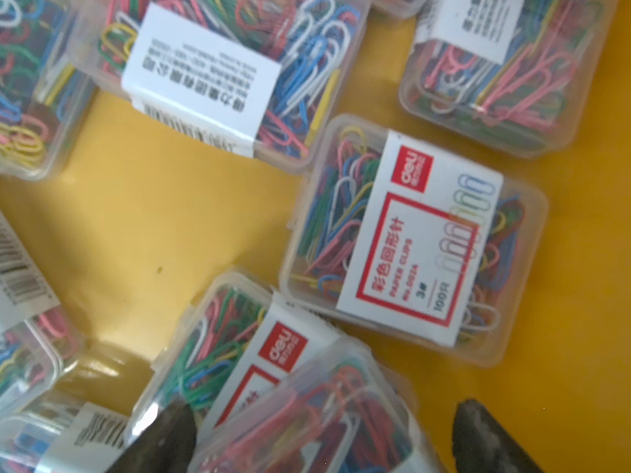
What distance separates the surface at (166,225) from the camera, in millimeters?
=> 118 millimeters.
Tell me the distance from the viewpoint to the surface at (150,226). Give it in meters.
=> 0.118 meters.
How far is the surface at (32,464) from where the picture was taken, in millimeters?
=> 100 millimeters.
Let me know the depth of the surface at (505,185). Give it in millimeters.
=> 102 millimeters.
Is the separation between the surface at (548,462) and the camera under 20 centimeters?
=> Yes.
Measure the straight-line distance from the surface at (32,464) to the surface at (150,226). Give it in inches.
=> 2.5 inches.
